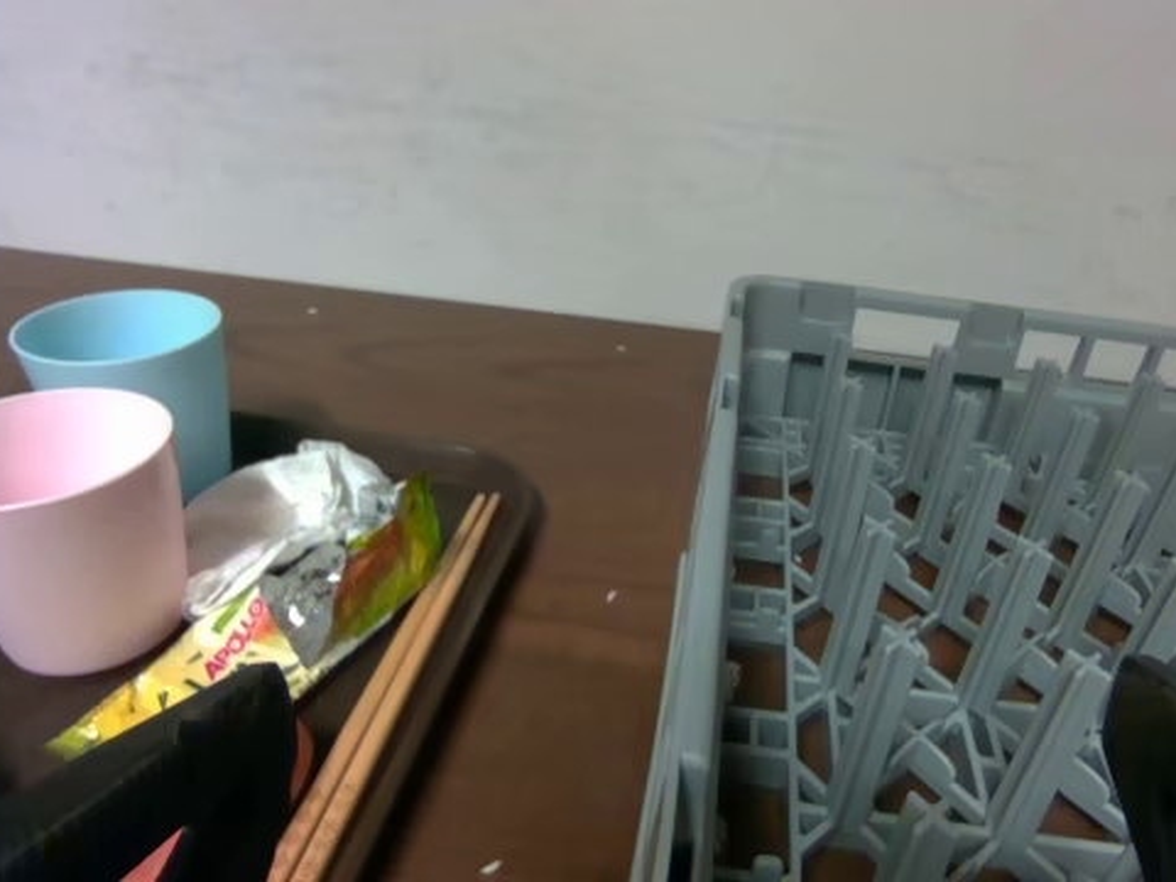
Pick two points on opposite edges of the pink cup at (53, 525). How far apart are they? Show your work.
True size ≈ 9.8 cm
Edge pixels: (42, 394), (67, 672)
Size in pixels = √((67 − 42)² + (672 − 394)²) = 279 px
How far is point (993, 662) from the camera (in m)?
0.295
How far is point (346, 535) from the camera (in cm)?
30.9
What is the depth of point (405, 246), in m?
0.595
